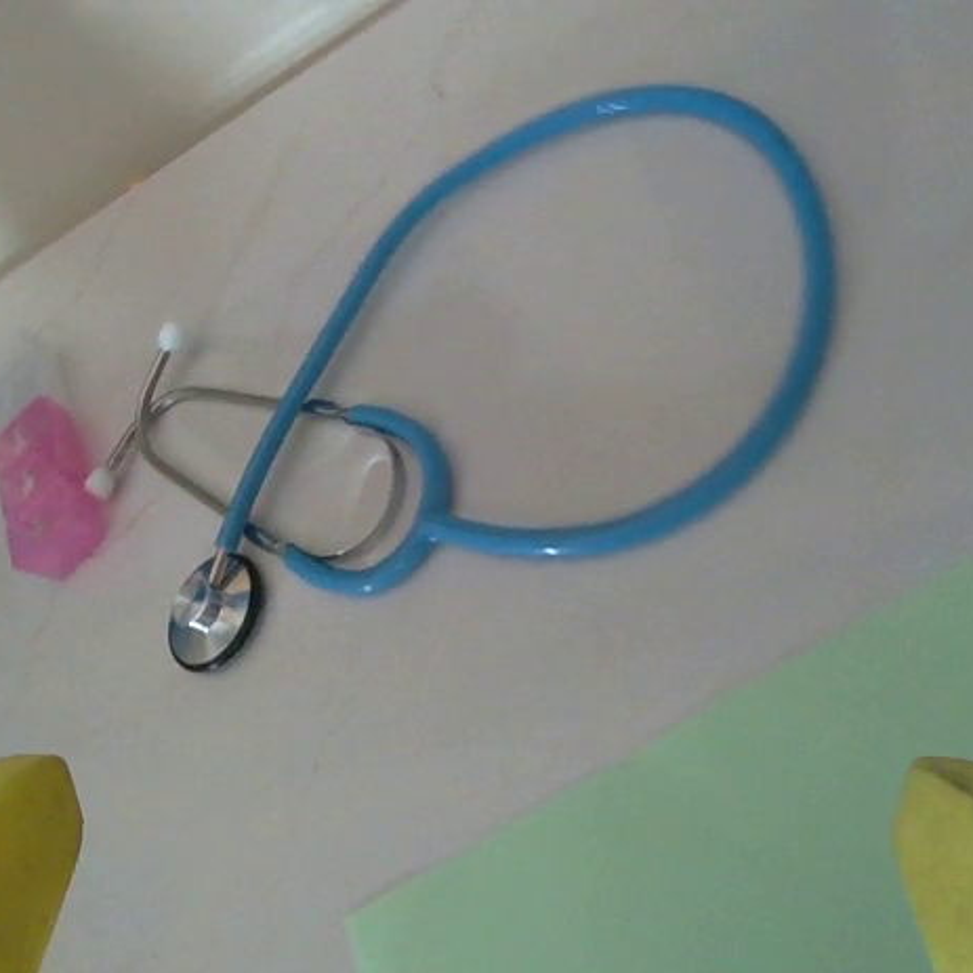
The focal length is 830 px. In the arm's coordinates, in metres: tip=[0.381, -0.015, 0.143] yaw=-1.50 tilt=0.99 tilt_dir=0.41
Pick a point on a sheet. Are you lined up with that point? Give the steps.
Sheet: pixel (753, 841)
Where the gripper would land, going straight down: (731, 851)
Error right in the image ≈ 0.005 m
Error up in the image ≈ 0.002 m
Image right, in the arm's axes = (cos(yaw), sin(yaw)) = (cos(-1.50), sin(-1.50)) = (0.071, -0.997)
Image up, in the arm's axes = (-sin(yaw), cos(yaw)) = (0.997, 0.071)
Move = error right × image right + error up × image up = 0.005 × (0.071, -0.997) + 0.002 × (0.997, 0.071) = (0.002, -0.005) m
New position = tip + move = (0.381, -0.015) + (0.002, -0.005) = (0.383, -0.020) m
Length of the move = √(0.002² + (-0.005)²) = 0.005 m
Lined up (within 0.02 m)? 0.005 < 0.02, so yes
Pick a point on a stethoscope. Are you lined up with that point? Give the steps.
Stethoscope: pixel (522, 549)
Where the gripper would land, going straight down: (731, 851)
Error right in the image ≈ -0.051 m
Error up in the image ≈ 0.086 m
Image right, in the arm's axes = (cos(yaw), sin(yaw)) = (cos(-1.50), sin(-1.50)) = (0.071, -0.997)
Image up, in the arm's axes = (-sin(yaw), cos(yaw)) = (0.997, 0.071)
Move = error right × image right + error up × image up = -0.051 × (0.071, -0.997) + 0.086 × (0.997, 0.071) = (0.082, 0.057) m
New position = tip + move = (0.381, -0.015) + (0.082, 0.057) = (0.463, 0.042) m
Length of the move = √(0.082² + 0.057²) = 0.100 m
Lined up (within 0.02 m)? 0.100 ≥ 0.02, so no
